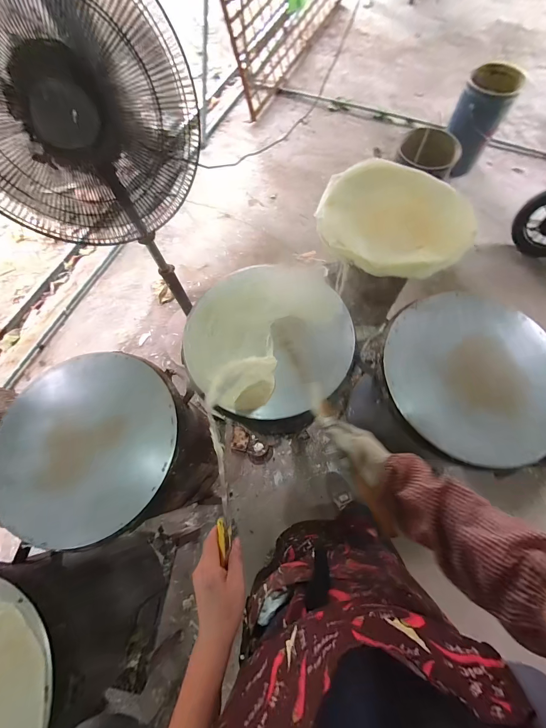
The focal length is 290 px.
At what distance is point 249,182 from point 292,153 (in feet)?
1.481

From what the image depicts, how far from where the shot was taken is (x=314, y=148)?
2.240 metres

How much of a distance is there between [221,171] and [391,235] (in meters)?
2.012

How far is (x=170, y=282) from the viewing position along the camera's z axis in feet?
3.714

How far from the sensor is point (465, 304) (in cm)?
69.5

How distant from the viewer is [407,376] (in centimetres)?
62.8

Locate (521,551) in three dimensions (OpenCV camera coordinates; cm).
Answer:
(27.4, 20.7, 32.2)

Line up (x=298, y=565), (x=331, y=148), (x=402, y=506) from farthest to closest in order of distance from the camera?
(x=331, y=148) → (x=298, y=565) → (x=402, y=506)

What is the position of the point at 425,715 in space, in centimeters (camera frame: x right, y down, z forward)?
(10.0, 23.0, 19.1)

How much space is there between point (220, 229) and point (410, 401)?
5.673ft

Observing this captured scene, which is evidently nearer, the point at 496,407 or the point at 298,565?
the point at 298,565

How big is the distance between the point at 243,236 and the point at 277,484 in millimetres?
1497

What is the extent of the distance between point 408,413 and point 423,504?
22.8cm

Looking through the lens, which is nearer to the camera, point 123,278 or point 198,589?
point 198,589

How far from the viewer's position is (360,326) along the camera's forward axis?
107.5cm

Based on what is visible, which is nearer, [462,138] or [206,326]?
[206,326]

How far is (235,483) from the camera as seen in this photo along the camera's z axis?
133.5 cm

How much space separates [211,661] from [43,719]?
394 millimetres

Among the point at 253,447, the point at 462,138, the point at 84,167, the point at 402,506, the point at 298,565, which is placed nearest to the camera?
the point at 402,506

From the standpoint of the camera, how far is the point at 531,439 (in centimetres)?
58.3

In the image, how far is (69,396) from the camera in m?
0.667

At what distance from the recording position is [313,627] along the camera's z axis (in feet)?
0.794

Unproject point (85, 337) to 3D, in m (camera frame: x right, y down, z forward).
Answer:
(-1.058, -0.151, 1.646)
